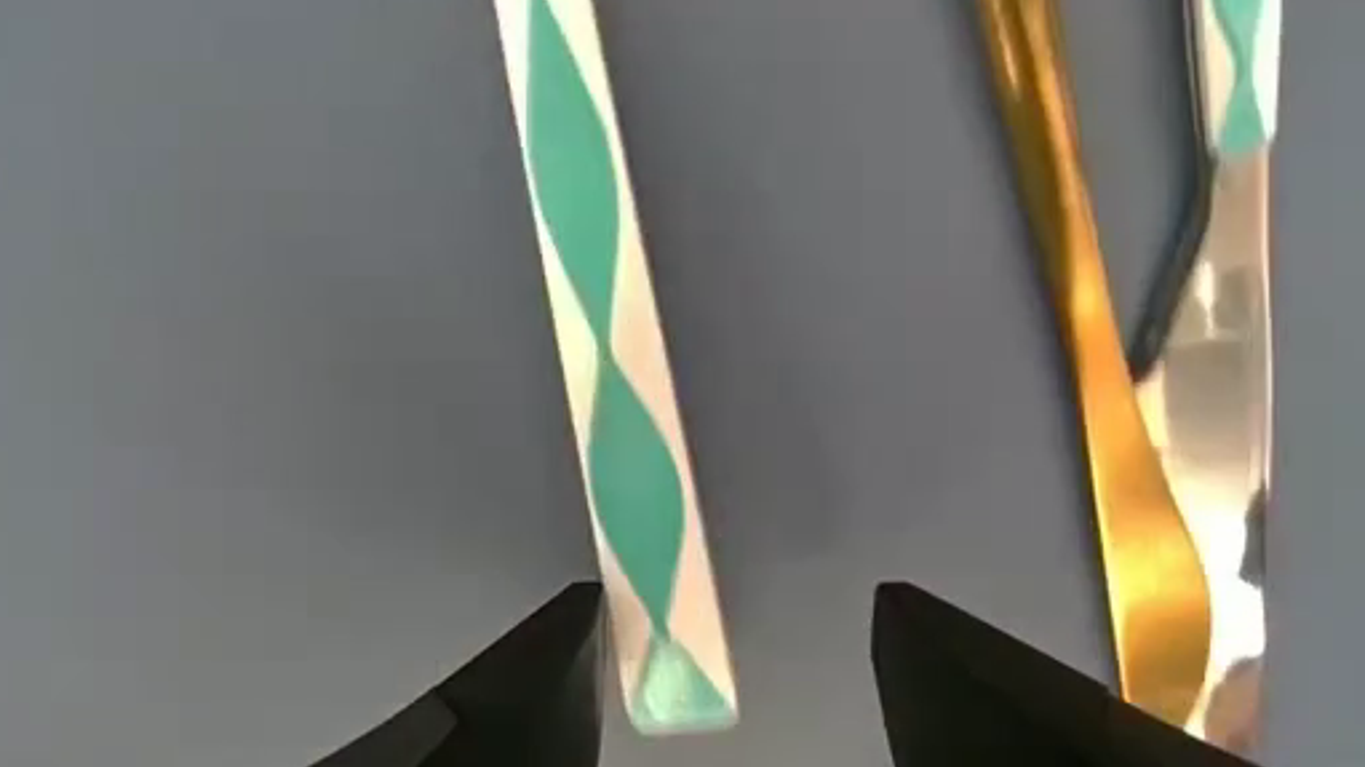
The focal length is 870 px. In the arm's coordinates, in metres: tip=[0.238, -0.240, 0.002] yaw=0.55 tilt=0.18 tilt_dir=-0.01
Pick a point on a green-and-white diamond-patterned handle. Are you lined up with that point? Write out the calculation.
Green-and-white diamond-patterned handle: at (653, 546)
Where the gripper would land: (724, 584)
Offset right in the picture ≈ -0.010 m
Offset up in the picture ≈ 0.007 m
Picture right, in the arm's axes = (cos(yaw), sin(yaw)) = (cos(0.55), sin(0.55)) = (0.853, 0.523)
Picture up, in the arm's axes = (-sin(yaw), cos(yaw)) = (-0.523, 0.853)
Move = offset right × picture right + offset up × picture up = -0.010 × (0.853, 0.523) + 0.007 × (-0.523, 0.853) = (-0.012, 0.001) m
Goal = tip + move = (0.238, -0.240) + (-0.012, 0.001) = (0.226, -0.239) m
Distance to move = √((-0.012)² + 0.001²) = 0.012 m
Lined up (within 0.02 m)? 0.012 < 0.02, so yes
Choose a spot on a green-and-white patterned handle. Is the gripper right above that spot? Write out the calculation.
Green-and-white patterned handle: at (1227, 94)
Where the gripper would land: (724, 584)
Offset right in the picture ≈ 0.060 m
Offset up in the picture ≈ 0.061 m
Picture right, in the arm's axes = (cos(yaw), sin(yaw)) = (cos(0.55), sin(0.55)) = (0.853, 0.523)
Picture up, in the arm's axes = (-sin(yaw), cos(yaw)) = (-0.523, 0.853)
Move = offset right × picture right + offset up × picture up = 0.060 × (0.853, 0.523) + 0.061 × (-0.523, 0.853) = (0.019, 0.083) m
Goal = tip + move = (0.238, -0.240) + (0.019, 0.083) = (0.257, -0.157) m
Distance to move = √(0.019² + 0.083²) = 0.085 m
Lined up (within 0.02 m)? 0.085 ≥ 0.02, so no
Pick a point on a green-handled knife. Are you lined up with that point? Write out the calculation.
Green-handled knife: at (1203, 340)
Where the gripper would land: (724, 584)
Offset right in the picture ≈ 0.065 m
Offset up in the picture ≈ 0.030 m
Picture right, in the arm's axes = (cos(yaw), sin(yaw)) = (cos(0.55), sin(0.55)) = (0.853, 0.523)
Picture up, in the arm's axes = (-sin(yaw), cos(yaw)) = (-0.523, 0.853)
Move = offset right × picture right + offset up × picture up = 0.065 × (0.853, 0.523) + 0.030 × (-0.523, 0.853) = (0.040, 0.060) m
Goal = tip + move = (0.238, -0.240) + (0.040, 0.060) = (0.278, -0.180) m
Distance to move = √(0.040² + 0.060²) = 0.072 m
Lined up (within 0.02 m)? 0.072 ≥ 0.02, so no
